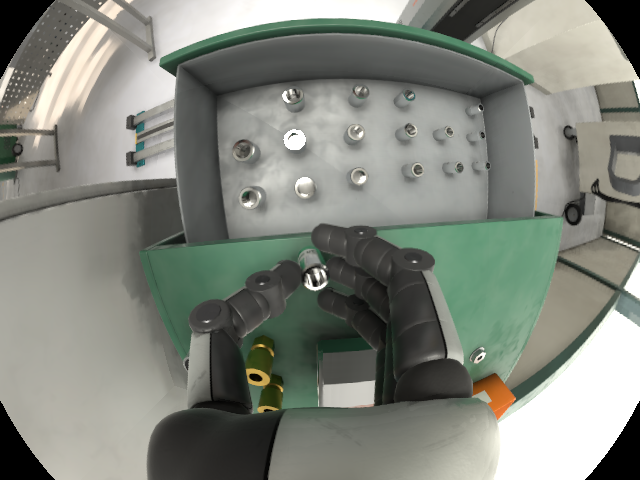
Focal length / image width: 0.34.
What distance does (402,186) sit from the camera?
0.299 m

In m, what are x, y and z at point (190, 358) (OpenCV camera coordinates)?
(-0.049, 0.045, 0.063)

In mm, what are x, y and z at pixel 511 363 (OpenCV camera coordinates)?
(351, 226, 236)

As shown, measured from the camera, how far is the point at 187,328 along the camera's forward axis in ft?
0.606

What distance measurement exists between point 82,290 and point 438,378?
26.6cm

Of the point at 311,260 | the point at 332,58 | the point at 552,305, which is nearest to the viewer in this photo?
the point at 311,260

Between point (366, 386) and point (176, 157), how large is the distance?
0.274 metres

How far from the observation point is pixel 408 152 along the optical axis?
28.5 cm

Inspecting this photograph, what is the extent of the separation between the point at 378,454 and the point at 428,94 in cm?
39.2

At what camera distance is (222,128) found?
268 millimetres

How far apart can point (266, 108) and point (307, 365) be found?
332 millimetres

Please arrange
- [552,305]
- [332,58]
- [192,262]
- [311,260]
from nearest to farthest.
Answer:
[311,260] → [192,262] → [332,58] → [552,305]

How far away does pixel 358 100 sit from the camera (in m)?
0.239

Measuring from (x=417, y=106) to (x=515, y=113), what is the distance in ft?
0.545

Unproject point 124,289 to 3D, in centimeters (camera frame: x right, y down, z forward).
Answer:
(-22.9, 5.8, 17.4)

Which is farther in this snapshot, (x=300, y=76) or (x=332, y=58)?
(x=300, y=76)

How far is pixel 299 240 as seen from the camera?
0.163 metres

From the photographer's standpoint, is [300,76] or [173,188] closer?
[300,76]

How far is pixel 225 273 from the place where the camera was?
0.554 ft

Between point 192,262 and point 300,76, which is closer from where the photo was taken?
point 192,262

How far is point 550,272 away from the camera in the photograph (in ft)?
0.618

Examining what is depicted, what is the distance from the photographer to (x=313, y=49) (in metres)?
0.174

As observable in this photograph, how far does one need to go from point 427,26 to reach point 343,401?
2.481ft
